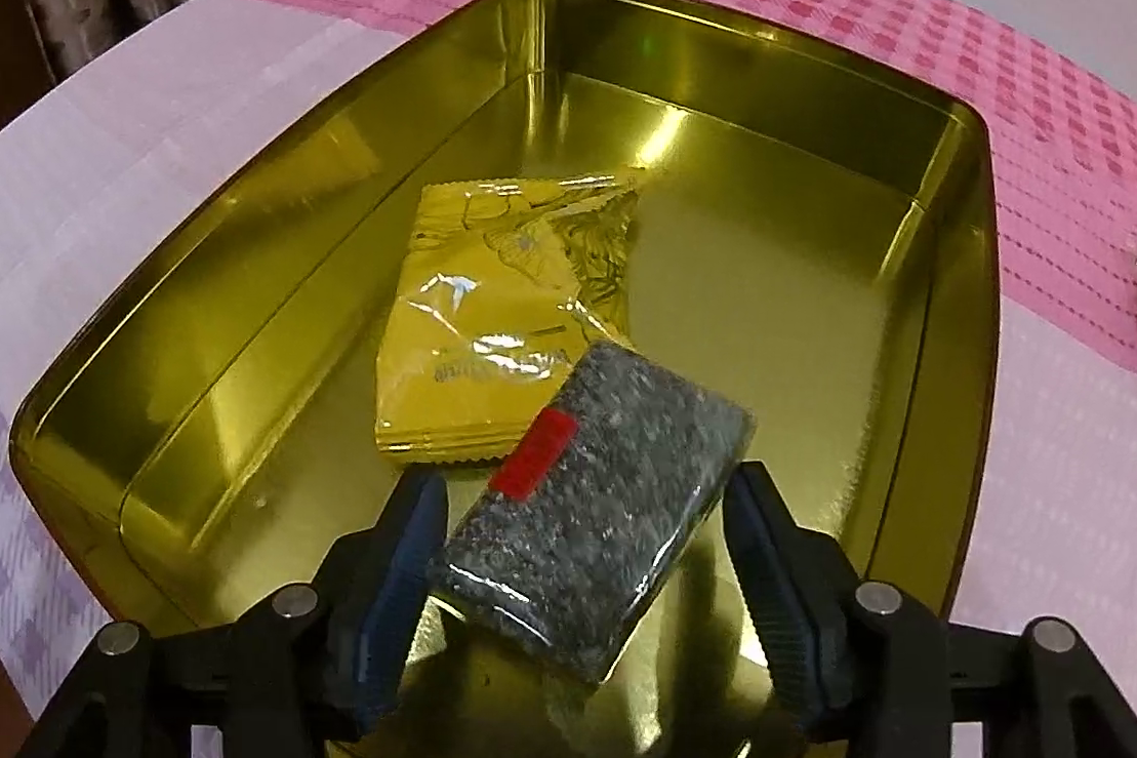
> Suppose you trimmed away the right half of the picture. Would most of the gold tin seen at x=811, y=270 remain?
no
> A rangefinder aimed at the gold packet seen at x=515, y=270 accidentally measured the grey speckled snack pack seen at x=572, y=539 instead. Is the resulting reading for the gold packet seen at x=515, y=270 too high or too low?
too low
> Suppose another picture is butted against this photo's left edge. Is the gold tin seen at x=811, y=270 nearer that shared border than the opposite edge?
no
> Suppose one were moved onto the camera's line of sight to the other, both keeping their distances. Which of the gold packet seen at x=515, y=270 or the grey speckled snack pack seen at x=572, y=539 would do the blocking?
the grey speckled snack pack
